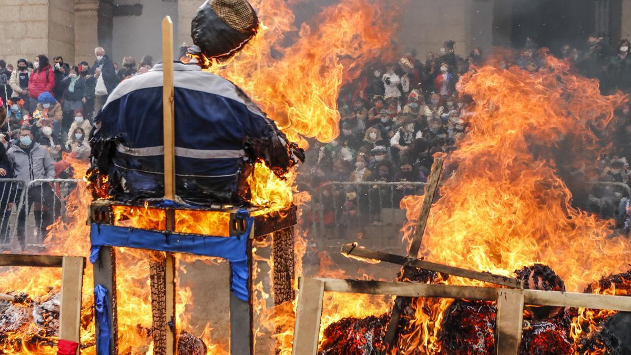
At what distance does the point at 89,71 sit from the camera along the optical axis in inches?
542

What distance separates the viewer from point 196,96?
4.00 meters

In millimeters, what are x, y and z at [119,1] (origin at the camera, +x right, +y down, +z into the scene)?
(-6985, -6247, 19484)

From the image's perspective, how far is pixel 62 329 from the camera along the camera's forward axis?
4.12 m

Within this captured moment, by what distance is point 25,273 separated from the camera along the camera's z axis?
675cm

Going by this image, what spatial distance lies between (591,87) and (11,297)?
1106cm

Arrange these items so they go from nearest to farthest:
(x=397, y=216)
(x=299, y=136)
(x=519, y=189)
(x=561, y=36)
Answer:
(x=299, y=136)
(x=519, y=189)
(x=397, y=216)
(x=561, y=36)

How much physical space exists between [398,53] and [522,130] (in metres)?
7.19

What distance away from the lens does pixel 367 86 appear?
41.0ft

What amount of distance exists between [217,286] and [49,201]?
174 inches

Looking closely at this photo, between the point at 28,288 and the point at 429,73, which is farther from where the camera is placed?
the point at 429,73

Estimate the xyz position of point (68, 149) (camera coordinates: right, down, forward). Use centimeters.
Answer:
(-577, -66, 1281)

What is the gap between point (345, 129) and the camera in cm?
1204

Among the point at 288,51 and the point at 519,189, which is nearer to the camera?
the point at 288,51

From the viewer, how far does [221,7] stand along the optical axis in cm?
427

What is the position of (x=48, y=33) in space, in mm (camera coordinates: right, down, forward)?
(-7638, -4109, 15680)

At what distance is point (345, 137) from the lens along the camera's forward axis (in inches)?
473

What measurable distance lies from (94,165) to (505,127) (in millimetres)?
5206

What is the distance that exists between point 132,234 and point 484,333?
2.86 m

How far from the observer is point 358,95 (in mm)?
12312

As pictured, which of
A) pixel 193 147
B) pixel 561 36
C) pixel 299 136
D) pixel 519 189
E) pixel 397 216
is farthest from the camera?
pixel 561 36

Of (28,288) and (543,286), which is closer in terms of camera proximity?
(543,286)

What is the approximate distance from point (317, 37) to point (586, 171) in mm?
6909
